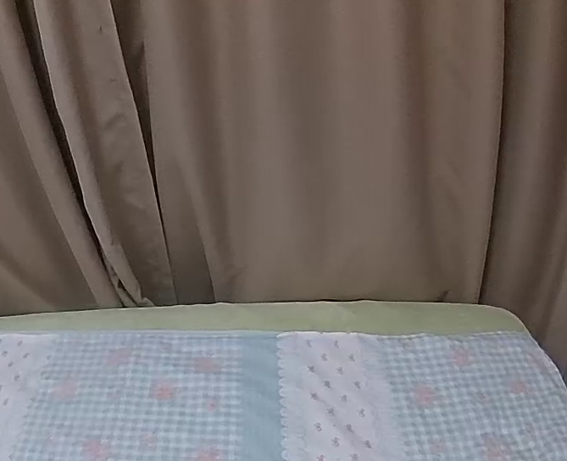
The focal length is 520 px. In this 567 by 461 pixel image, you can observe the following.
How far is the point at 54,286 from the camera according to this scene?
99.9 cm

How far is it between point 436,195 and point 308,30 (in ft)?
1.223

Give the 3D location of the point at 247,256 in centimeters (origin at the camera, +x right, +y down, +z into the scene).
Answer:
(-6.7, 4.8, 97.5)

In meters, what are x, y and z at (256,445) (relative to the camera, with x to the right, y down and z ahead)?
(-0.036, 0.297, 0.677)

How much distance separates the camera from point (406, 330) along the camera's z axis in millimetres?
901

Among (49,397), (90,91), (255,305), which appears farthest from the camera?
(255,305)

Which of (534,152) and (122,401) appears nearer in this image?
(122,401)

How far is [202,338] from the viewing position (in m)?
0.876

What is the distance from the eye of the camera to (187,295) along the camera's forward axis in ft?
3.587

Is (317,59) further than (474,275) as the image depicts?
No

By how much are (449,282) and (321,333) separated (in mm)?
310

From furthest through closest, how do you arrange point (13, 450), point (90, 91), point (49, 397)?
1. point (90, 91)
2. point (49, 397)
3. point (13, 450)

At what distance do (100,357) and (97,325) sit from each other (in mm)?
101

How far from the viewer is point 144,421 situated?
71.4cm

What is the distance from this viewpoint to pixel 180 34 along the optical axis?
2.641 ft

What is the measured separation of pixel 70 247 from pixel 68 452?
0.416m

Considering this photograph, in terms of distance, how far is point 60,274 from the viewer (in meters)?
0.995

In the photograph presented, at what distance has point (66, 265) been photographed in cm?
98.2

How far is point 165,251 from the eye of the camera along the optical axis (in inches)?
40.80

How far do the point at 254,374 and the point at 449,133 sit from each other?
0.532m

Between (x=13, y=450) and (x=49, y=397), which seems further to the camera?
(x=49, y=397)

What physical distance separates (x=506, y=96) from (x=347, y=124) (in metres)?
0.301

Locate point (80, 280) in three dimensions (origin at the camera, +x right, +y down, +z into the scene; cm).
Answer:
(-41.0, 9.2, 99.9)
